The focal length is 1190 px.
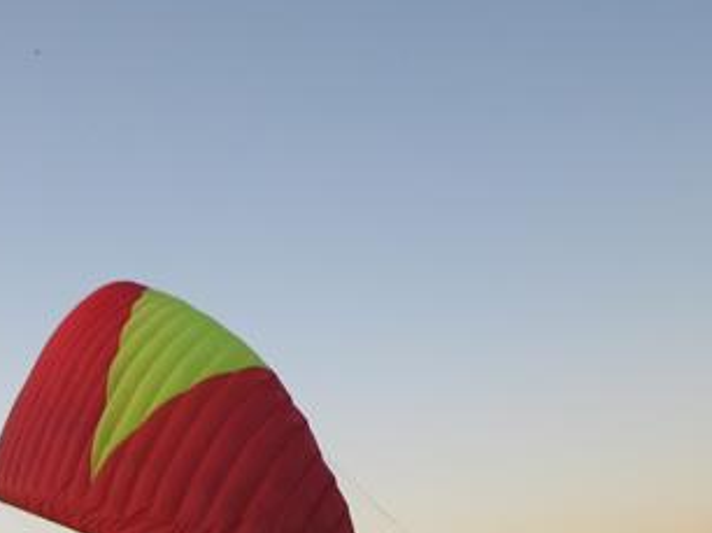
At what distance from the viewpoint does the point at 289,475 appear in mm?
11671

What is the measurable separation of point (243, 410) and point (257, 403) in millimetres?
188

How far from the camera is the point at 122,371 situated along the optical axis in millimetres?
12317

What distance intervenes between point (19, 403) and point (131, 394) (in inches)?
70.4

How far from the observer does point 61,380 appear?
12747mm

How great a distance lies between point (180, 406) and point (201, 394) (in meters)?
0.25

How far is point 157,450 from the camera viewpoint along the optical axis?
11.6 meters

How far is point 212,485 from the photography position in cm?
1143

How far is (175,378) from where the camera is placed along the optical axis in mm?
12062

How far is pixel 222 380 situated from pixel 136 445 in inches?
42.6

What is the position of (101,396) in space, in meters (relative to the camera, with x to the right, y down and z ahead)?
(-2.62, 1.35, 12.19)

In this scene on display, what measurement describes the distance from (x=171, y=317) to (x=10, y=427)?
215cm

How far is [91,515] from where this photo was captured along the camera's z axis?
1160 centimetres

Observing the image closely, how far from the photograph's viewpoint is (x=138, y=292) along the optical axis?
13575mm

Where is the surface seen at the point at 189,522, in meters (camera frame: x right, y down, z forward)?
(-1.60, 2.47, 11.33)

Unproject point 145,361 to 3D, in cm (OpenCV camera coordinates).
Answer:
(-218, 100, 1232)

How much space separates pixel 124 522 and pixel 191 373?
1.63 meters

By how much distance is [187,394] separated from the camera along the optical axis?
1190 centimetres
